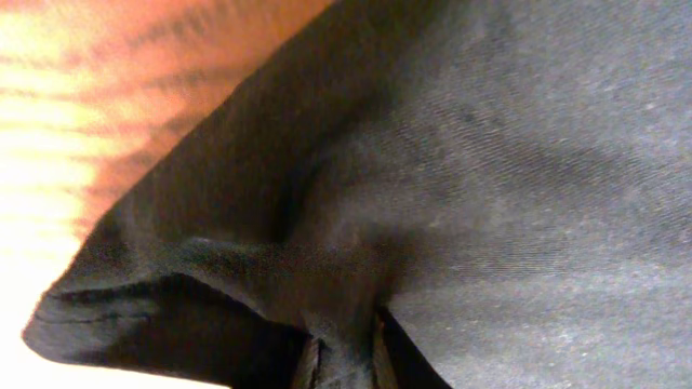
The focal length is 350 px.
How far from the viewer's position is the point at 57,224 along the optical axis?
0.267 feet

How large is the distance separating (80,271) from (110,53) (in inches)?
2.35

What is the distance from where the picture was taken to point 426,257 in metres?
0.087

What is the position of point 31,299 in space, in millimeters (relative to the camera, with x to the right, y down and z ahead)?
(-86, 28, 95)

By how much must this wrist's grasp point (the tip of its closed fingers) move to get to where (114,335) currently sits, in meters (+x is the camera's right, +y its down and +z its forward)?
(-0.067, 0.007, 0.007)

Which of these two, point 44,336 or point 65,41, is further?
point 44,336

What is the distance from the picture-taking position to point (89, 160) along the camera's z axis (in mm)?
72

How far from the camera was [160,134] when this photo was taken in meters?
0.069

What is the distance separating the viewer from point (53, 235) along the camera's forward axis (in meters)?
0.083

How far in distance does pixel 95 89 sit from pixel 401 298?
0.081 meters

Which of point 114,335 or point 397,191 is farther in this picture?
point 114,335

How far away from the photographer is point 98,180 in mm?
75

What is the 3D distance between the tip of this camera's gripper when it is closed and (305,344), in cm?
2.6

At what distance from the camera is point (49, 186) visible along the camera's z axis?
0.247 ft

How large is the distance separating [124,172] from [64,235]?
27 mm

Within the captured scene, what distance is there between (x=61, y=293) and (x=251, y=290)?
5.3cm

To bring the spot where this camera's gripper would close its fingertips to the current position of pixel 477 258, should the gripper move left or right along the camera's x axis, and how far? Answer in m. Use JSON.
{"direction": "right", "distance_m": 0.033}

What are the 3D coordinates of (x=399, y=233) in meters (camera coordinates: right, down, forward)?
(0.012, 0.009, 0.084)

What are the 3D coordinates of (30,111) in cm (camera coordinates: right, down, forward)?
(-5.9, -1.6, 6.5)

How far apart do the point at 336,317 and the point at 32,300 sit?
3.33 inches

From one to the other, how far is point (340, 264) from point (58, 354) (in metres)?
0.090

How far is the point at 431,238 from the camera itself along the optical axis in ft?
0.276

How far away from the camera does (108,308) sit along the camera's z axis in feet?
0.319
